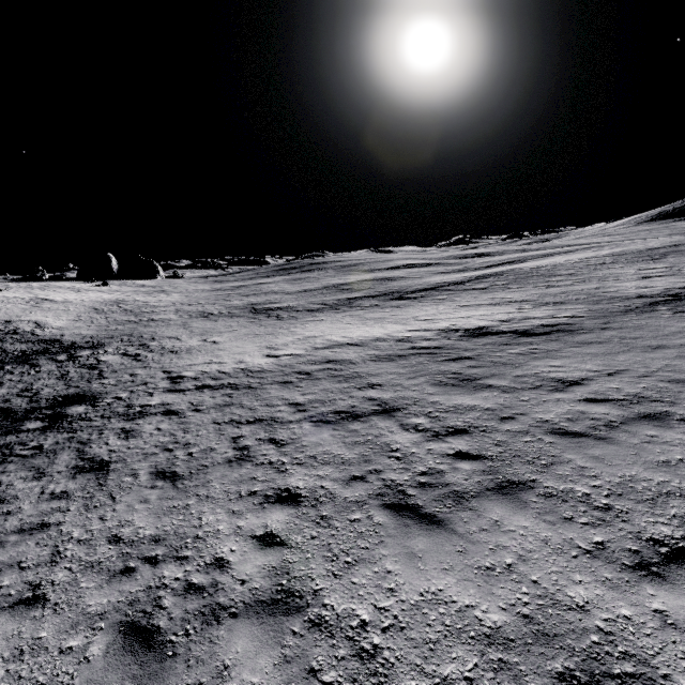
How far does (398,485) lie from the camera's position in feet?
21.5

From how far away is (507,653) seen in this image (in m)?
3.65

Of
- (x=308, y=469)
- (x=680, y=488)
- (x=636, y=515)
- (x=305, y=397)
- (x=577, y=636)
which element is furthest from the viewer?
(x=305, y=397)

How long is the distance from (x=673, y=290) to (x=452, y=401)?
15.7 m

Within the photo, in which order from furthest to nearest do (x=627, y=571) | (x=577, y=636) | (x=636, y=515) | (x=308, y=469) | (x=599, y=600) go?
1. (x=308, y=469)
2. (x=636, y=515)
3. (x=627, y=571)
4. (x=599, y=600)
5. (x=577, y=636)

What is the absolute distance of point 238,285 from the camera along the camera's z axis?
73.8 metres

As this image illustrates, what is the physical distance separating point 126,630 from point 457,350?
13195 mm

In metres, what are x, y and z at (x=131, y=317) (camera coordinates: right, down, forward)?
(-22.51, -2.68, 36.47)

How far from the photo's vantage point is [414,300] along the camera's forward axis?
98.1 ft

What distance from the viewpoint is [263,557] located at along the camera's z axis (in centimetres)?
536

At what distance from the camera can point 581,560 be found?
14.9 feet

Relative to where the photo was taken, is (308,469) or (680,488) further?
(308,469)

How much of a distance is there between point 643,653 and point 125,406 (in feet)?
50.2

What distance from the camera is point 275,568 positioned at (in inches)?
201

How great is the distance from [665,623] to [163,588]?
6321mm

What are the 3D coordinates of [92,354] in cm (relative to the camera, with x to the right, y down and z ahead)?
(-1716, 85, 2352)

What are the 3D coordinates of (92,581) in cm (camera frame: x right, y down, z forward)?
(-393, 376, 539)

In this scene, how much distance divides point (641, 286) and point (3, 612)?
88.1 feet

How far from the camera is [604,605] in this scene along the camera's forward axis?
3.96m

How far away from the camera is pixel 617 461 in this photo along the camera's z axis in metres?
6.25

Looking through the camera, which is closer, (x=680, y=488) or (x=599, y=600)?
(x=599, y=600)

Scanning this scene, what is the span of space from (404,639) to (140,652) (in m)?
3.24

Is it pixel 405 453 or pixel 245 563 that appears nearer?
pixel 245 563
